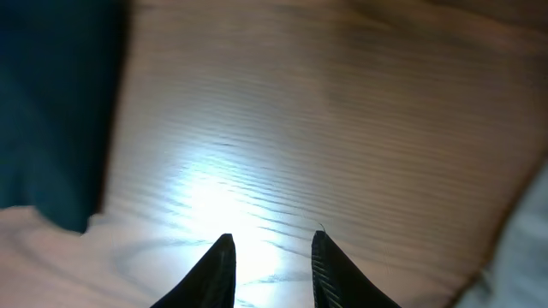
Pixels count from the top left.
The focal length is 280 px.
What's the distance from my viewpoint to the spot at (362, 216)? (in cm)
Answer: approximately 21.0 centimetres
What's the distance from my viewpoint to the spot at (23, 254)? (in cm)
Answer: approximately 24.1 centimetres
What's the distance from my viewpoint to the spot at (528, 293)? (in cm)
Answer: approximately 19.3 centimetres
